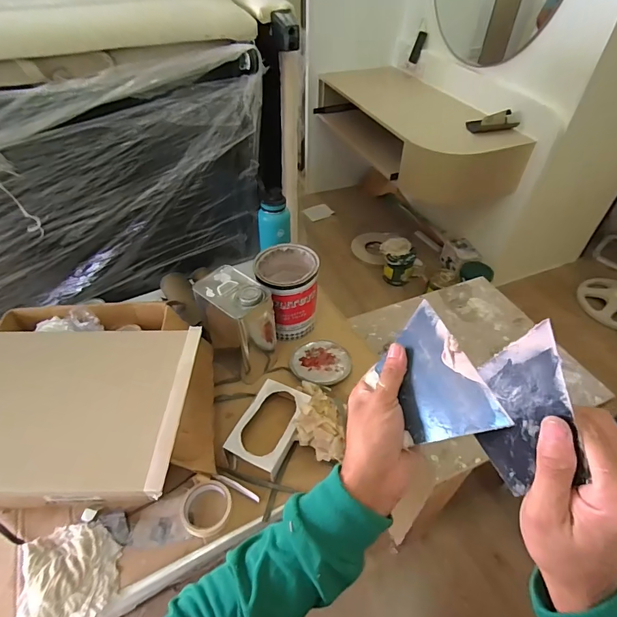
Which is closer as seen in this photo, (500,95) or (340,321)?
(340,321)

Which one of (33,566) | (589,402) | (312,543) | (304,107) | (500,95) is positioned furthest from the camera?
(304,107)

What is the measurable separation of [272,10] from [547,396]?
95.0 cm

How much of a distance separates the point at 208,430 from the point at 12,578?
40.8 cm

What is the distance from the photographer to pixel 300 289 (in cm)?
95.7

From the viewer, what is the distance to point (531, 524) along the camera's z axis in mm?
265

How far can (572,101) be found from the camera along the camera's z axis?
5.340 ft

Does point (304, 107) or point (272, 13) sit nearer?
point (272, 13)

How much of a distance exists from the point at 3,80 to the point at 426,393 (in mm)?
1002

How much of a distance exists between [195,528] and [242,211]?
0.840m

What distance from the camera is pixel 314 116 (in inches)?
104.83

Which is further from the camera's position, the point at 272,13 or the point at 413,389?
the point at 272,13

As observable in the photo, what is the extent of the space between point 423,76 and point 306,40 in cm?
75.4

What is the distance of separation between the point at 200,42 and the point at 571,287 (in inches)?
89.40

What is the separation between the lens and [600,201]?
2219mm

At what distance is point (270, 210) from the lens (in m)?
1.062

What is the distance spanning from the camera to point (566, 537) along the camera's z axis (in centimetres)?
25.0

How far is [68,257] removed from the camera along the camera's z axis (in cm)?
102.7

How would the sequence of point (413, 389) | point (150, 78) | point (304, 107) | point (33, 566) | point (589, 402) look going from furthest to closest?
point (304, 107) > point (589, 402) > point (150, 78) > point (33, 566) > point (413, 389)

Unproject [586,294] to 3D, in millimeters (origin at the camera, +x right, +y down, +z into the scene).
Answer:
(1561, -79, 2195)

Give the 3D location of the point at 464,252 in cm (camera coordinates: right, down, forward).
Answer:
(91.7, -33.1, 229.1)

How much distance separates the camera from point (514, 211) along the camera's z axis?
213.2 cm

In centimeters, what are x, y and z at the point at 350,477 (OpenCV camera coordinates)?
(3.6, 14.5, 33.5)
